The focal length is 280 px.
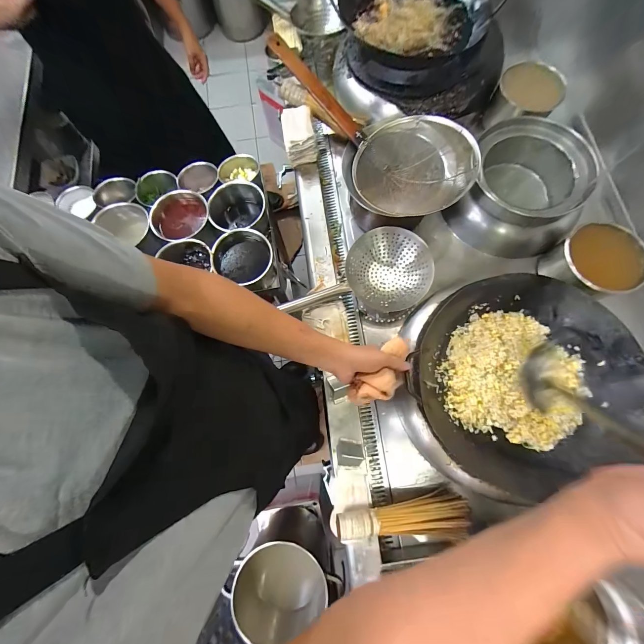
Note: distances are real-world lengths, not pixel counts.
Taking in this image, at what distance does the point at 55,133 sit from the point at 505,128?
1578 millimetres

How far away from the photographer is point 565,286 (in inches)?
22.70

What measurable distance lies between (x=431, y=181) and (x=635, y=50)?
66.3cm

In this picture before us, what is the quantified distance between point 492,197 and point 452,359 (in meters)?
0.459

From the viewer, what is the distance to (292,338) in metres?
0.430

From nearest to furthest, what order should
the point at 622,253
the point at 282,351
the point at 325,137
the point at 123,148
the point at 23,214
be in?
the point at 23,214 → the point at 282,351 → the point at 622,253 → the point at 325,137 → the point at 123,148

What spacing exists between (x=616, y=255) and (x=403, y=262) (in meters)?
0.493

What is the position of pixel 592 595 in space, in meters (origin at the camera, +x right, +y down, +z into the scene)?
(0.445, 0.447, 0.459)

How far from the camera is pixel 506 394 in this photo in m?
0.613

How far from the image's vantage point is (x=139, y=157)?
3.865 feet

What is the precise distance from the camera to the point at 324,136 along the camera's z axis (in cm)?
97.3

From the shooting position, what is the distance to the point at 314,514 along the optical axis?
99.2cm

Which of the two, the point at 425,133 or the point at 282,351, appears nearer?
the point at 282,351

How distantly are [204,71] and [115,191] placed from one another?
2.250ft

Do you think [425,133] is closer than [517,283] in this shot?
No

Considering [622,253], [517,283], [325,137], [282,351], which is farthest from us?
[325,137]

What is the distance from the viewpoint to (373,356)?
474mm

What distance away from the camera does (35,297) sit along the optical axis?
0.174m

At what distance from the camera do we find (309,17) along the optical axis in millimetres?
1062

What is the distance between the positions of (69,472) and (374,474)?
68.8cm

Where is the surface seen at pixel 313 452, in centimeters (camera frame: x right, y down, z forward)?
(-3.8, 61.4, 131.6)

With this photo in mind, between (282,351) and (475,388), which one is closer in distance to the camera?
(282,351)

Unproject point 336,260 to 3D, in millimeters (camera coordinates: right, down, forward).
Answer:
(45, -187, 845)
